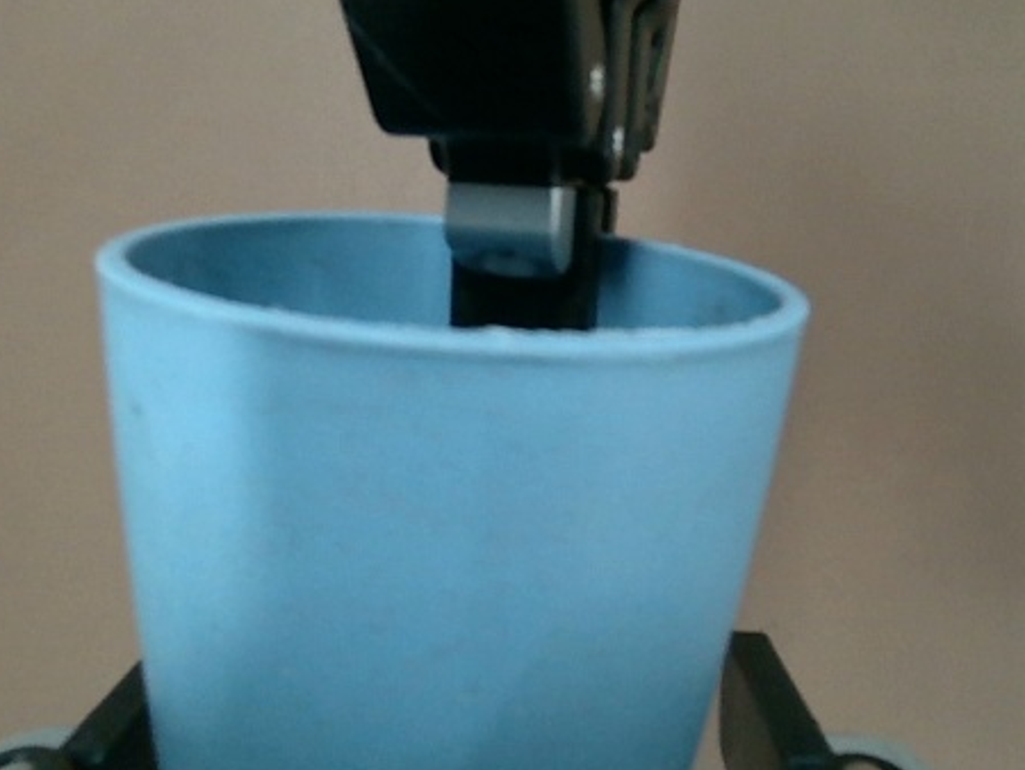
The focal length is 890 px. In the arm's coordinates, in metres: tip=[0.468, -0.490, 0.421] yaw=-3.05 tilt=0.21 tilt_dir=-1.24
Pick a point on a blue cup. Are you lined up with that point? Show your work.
Blue cup: pixel (440, 559)
Where the gripper would land: (466, 685)
Offset right in the image ≈ 0.007 m (as if seen from straight overhead; perspective puts the point's pixel left of the landing spot)
Offset up in the image ≈ 0.032 m
Image right, in the arm's axes = (cos(yaw), sin(yaw)) = (cos(-3.05), sin(-3.05)) = (-0.996, -0.091)
Image up, in the arm's axes = (-sin(yaw), cos(yaw)) = (0.091, -0.996)
Move = offset right * image right + offset up * image up = 0.007 * (-0.996, -0.091) + 0.032 * (0.091, -0.996) = (-0.004, -0.033) m
Goal = tip + move = (0.468, -0.490) + (-0.004, -0.033) = (0.464, -0.523) m
Distance to move = sqrt((-0.004)^2 + (-0.033)^2) = 0.033 m
Lined up (within 0.02 m)? 0.033 >= 0.02, so no
